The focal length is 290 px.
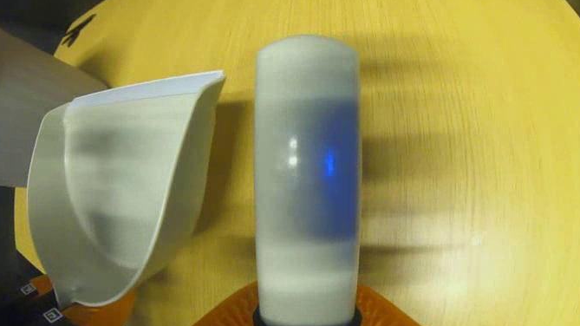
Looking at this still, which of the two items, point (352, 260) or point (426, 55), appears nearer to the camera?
point (352, 260)

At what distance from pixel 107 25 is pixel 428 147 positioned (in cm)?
63.7

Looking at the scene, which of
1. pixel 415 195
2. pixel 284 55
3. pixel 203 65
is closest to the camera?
pixel 284 55

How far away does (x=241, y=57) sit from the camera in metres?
0.270

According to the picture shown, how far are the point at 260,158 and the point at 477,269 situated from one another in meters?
0.189

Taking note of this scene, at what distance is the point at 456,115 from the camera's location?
0.626ft

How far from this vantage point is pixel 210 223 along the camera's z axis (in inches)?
9.41

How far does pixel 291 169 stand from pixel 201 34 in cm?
30.7

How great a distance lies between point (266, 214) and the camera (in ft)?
0.292

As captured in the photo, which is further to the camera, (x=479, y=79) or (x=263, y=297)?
(x=479, y=79)

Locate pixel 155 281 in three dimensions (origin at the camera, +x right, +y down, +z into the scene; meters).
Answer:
(-0.146, 0.141, 0.247)

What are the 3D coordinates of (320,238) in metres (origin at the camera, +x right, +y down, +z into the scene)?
(0.010, 0.027, 0.085)

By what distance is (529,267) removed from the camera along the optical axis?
0.143 metres

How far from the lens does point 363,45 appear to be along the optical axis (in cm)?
23.0

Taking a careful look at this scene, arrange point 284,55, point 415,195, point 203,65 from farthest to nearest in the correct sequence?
point 203,65 > point 415,195 > point 284,55

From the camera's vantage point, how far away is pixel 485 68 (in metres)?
0.190

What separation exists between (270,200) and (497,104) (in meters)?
0.213

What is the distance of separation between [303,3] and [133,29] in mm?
307

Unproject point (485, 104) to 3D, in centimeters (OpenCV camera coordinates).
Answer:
(16.1, -5.8, 18.4)

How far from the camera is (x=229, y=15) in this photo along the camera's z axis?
0.972 ft

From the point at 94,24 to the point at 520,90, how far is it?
0.800 metres

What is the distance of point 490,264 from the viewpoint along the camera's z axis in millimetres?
156

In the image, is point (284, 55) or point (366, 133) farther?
point (366, 133)
